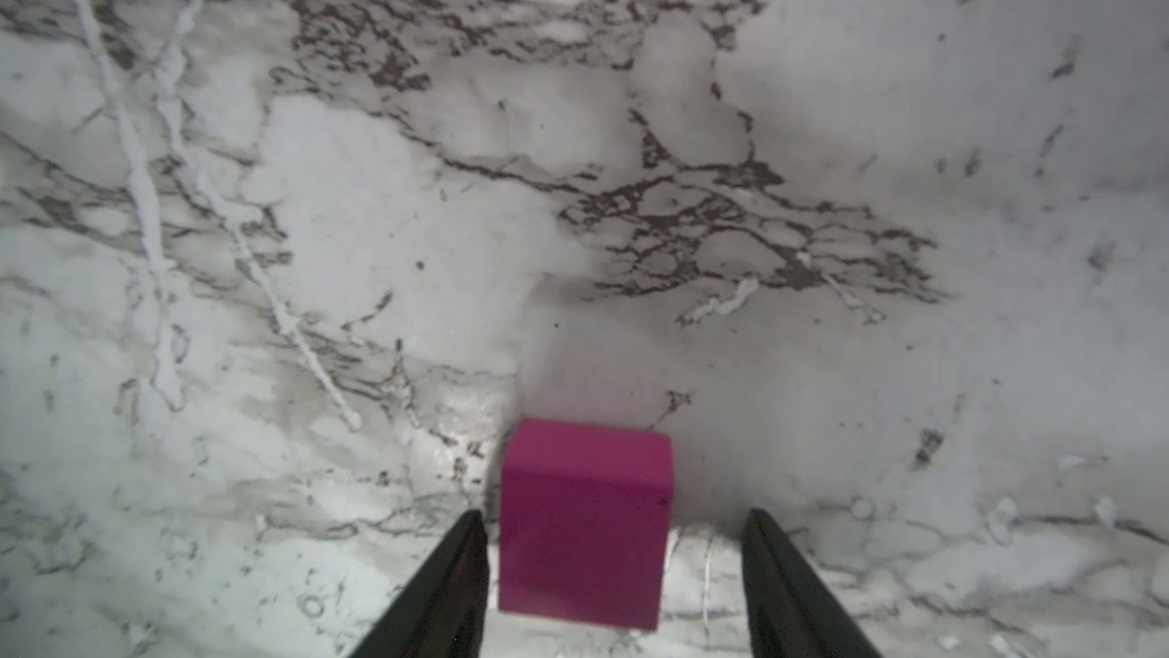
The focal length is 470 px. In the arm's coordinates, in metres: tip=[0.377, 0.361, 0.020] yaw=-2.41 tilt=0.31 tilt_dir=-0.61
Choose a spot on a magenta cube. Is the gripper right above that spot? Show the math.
Magenta cube: pixel (586, 524)
Going straight down, the gripper lands at: (612, 540)
Offset right in the picture ~ -0.003 m
Offset up in the picture ~ 0.010 m
Picture right, in the arm's axes = (cos(yaw), sin(yaw)) = (cos(-2.41), sin(-2.41)) = (-0.744, -0.668)
Picture up, in the arm's axes = (-sin(yaw), cos(yaw)) = (0.668, -0.744)
Move = offset right * picture right + offset up * picture up = -0.003 * (-0.744, -0.668) + 0.010 * (0.668, -0.744) = (0.009, -0.005) m
Target = tip + move = (0.377, 0.361) + (0.009, -0.005) = (0.386, 0.356) m
Distance to move = sqrt(0.009**2 + (-0.005)**2) = 0.010 m
Lined up (within 0.02 m)? 0.010 < 0.02, so yes
